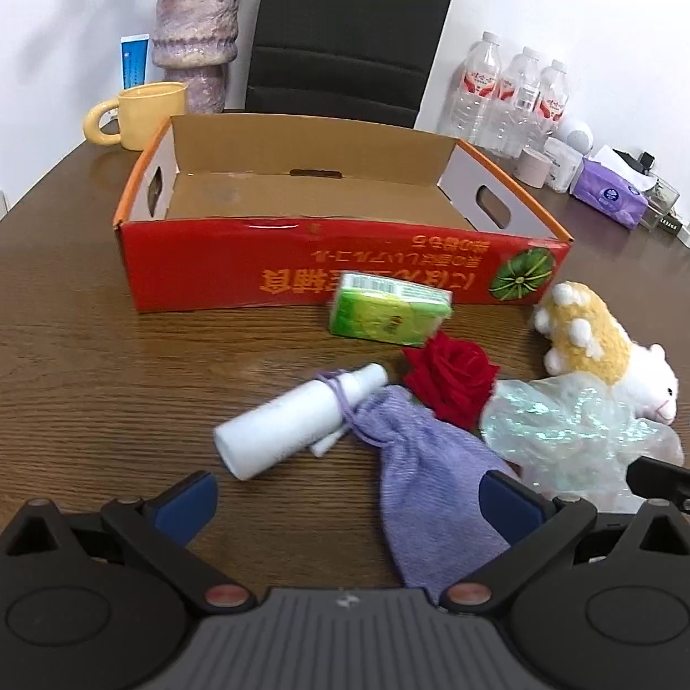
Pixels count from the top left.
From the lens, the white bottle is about 193 mm away.
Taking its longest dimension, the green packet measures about 69 mm.
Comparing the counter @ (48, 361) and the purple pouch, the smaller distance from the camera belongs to the purple pouch.
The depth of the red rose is 219 mm.
